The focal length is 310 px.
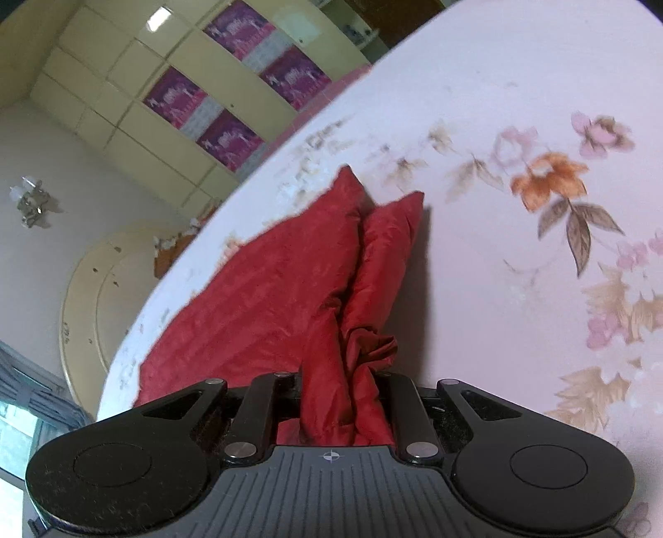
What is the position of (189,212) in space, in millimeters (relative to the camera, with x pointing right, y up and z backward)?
(-1350, 680, -2621)

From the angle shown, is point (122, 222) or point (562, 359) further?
point (122, 222)

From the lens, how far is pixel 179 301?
62.5cm

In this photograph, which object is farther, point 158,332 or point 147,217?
point 147,217

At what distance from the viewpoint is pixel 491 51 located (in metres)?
0.30

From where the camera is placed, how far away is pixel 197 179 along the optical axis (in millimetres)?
2448

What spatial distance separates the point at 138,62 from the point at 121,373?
7.804 ft

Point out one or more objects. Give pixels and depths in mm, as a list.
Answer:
- wardrobe [216,108]: 2078 mm
- bedsheet [518,290]: 159 mm
- rounded headboard [104,290]: 1437 mm

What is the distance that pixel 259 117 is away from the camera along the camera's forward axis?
2.22 metres

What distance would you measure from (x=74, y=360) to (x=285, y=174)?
1.39 m

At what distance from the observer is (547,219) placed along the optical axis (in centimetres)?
16.3

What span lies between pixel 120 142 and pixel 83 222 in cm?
92.6

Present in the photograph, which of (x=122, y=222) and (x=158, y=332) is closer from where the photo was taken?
(x=158, y=332)

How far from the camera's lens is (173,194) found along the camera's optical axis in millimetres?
2469

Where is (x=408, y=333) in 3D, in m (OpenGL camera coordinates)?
(0.050, -0.033, -0.200)

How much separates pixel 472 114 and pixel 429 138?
0.184 ft

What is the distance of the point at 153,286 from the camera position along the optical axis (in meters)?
1.80

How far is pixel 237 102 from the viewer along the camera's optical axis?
2088 millimetres
